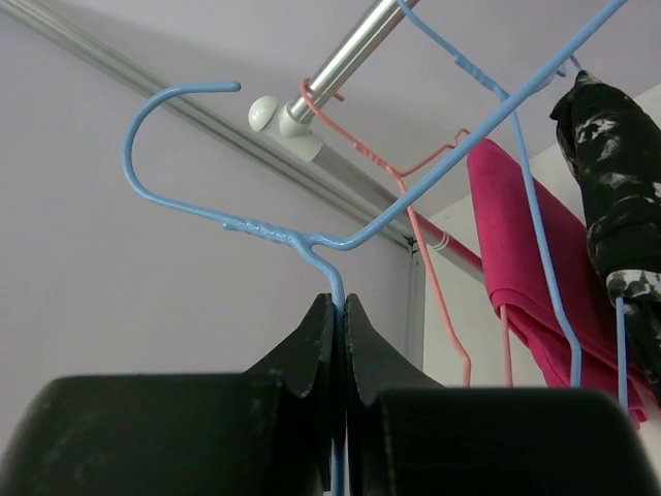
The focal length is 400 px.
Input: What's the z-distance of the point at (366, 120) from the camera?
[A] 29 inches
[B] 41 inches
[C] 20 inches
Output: [A]
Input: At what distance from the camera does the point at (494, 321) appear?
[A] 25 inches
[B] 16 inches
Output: [A]
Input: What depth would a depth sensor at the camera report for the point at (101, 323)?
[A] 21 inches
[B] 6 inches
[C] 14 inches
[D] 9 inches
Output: [A]
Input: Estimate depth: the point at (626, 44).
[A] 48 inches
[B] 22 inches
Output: [B]
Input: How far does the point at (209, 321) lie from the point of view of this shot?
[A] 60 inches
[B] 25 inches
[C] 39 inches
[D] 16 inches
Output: [B]
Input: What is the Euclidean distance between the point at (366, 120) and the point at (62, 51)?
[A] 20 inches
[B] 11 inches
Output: [A]
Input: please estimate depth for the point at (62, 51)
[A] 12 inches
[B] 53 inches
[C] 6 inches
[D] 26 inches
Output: [D]
